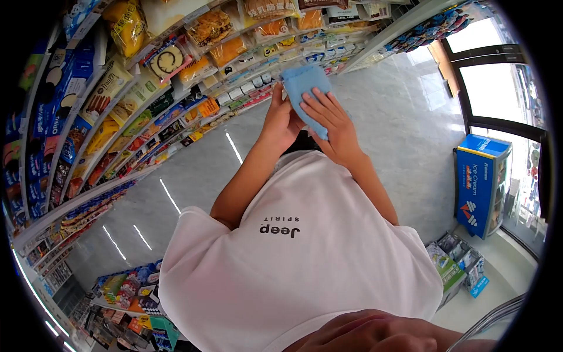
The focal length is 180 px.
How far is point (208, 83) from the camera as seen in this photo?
608mm

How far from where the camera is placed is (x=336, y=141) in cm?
32.7

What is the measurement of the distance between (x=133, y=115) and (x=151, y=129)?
328 millimetres

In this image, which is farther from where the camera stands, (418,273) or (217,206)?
(217,206)

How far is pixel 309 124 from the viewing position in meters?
0.31

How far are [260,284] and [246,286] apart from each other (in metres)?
0.01

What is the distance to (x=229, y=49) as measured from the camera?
1.446 ft

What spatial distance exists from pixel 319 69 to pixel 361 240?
33.7 cm

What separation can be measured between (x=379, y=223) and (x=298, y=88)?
0.28 metres

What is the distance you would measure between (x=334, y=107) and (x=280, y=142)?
0.13 metres

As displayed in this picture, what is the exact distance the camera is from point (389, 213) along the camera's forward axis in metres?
0.38

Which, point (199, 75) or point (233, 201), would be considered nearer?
point (233, 201)

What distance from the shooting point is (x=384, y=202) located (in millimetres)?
379

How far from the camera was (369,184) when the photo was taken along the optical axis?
371 mm

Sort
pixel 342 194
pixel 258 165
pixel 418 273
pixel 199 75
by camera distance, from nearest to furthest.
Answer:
pixel 418 273 < pixel 342 194 < pixel 258 165 < pixel 199 75

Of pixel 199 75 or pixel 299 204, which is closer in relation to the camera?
pixel 299 204

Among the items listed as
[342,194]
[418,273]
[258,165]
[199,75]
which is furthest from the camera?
[199,75]

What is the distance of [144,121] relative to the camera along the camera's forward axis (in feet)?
1.73

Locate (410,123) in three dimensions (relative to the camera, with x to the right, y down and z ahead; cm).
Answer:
(132.9, -53.7, 136.0)

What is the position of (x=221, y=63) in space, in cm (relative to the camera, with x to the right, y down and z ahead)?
(-17.3, -35.8, 46.4)

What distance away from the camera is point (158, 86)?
1.263 ft

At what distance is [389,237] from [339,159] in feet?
0.60

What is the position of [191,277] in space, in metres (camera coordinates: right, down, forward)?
(-0.094, 0.109, 0.159)
